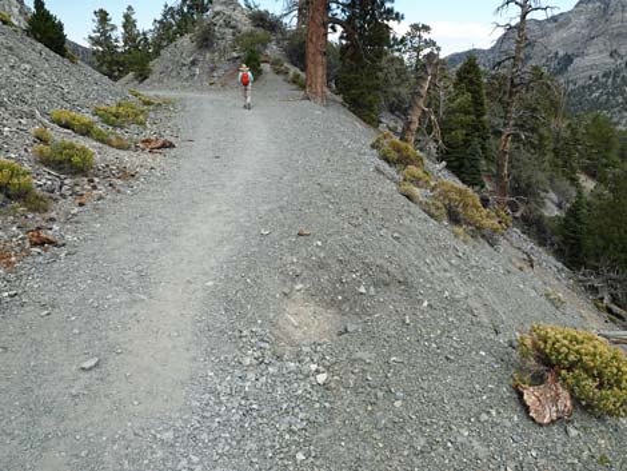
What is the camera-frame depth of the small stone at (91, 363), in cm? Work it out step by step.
Edges: (80, 369), (99, 359)
True span across the view: about 24.2 cm
Apparent span = sqrt((99 - 80)^2 + (369 - 359)^2) = 21 px
Focal length: about 410 px
Depth = focal length * true span / apparent span = 410 * 24.2 / 21 = 472.5 cm
